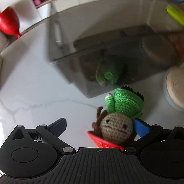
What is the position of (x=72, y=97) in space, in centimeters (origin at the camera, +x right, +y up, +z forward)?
(-3.7, -1.0, 19.6)

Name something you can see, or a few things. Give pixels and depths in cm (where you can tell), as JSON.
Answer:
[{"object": "smoky bin", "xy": [127, 46]}, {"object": "white counter", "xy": [42, 92], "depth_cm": 20.5}]

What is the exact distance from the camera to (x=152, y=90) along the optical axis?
0.20 meters

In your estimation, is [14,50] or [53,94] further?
[14,50]

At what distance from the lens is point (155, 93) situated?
0.638 ft

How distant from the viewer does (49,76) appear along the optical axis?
0.707 ft

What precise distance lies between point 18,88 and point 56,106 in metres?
0.12

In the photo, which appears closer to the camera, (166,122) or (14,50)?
(166,122)

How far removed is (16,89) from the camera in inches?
8.62

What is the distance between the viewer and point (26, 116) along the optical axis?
0.20 metres

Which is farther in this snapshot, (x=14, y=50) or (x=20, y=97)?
(x=14, y=50)

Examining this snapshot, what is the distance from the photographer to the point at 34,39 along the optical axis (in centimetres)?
27.4

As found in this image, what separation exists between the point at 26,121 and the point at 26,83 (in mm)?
90

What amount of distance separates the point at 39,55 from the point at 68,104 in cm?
16.2

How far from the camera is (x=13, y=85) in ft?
0.74

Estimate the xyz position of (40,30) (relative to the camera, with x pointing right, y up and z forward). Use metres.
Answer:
(-0.178, 0.209, 0.288)

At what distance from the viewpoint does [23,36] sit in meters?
0.30

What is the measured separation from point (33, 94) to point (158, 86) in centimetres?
27.6
